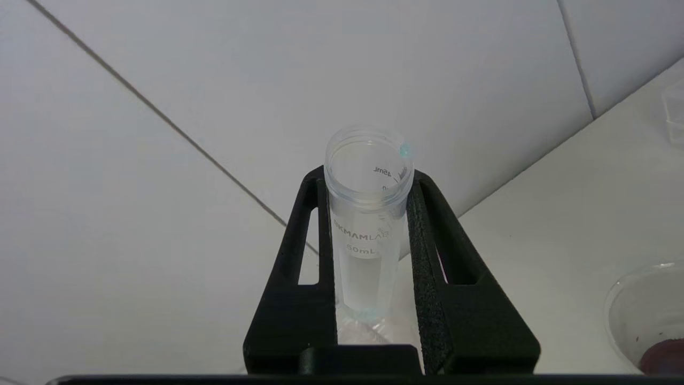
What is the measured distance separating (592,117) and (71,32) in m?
0.595

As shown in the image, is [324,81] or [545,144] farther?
[545,144]

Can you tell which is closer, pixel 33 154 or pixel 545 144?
pixel 33 154

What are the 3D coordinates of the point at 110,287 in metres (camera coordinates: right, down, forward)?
(-0.281, 0.120, 0.421)

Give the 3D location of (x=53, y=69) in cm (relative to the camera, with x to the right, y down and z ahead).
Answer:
(-25.2, -10.7, 30.2)

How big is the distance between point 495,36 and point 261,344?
16.33 inches

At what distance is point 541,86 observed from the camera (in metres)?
0.419

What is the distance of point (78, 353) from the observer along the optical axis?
18.13 inches

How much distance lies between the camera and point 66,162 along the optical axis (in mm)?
340

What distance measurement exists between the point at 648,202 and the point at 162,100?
49.8 centimetres

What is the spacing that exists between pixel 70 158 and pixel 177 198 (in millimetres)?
106

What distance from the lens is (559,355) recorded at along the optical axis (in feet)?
1.014

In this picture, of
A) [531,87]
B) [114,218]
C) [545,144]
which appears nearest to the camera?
[114,218]

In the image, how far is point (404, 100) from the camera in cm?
38.9

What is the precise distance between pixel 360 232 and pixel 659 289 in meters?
0.227

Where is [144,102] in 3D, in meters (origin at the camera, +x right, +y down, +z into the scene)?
(-0.188, -0.085, 0.331)

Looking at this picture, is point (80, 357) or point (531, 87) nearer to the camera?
point (531, 87)

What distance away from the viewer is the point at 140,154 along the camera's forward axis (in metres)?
0.353

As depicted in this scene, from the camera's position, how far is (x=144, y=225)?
391mm

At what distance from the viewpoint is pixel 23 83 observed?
0.992ft

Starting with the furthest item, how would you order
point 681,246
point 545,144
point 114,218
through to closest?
point 545,144 → point 114,218 → point 681,246

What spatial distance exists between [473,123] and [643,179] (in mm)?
184

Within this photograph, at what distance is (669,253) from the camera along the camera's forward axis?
1.017 ft
